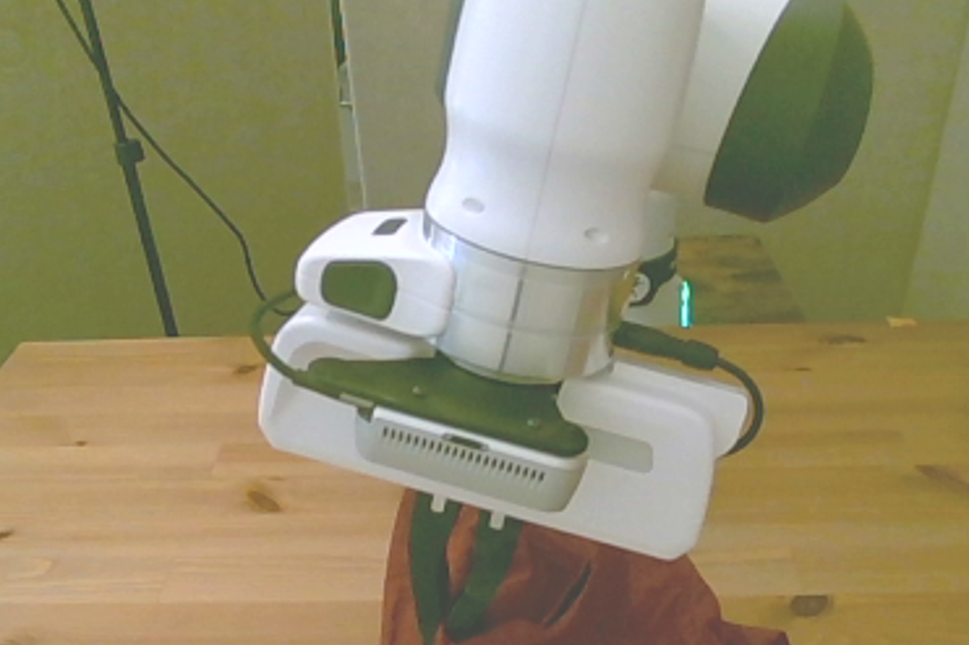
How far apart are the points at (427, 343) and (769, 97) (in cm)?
17.1
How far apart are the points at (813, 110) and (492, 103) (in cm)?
14.2
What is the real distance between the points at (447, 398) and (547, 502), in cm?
6.3
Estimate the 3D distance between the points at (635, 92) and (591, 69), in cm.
1.8
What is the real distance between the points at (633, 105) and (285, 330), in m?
0.171
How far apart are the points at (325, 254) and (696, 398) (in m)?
0.160
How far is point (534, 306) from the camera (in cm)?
38.0
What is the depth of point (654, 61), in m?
0.344
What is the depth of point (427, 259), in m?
0.387
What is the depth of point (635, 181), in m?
0.373
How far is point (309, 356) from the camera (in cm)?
43.8
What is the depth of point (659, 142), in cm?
36.7
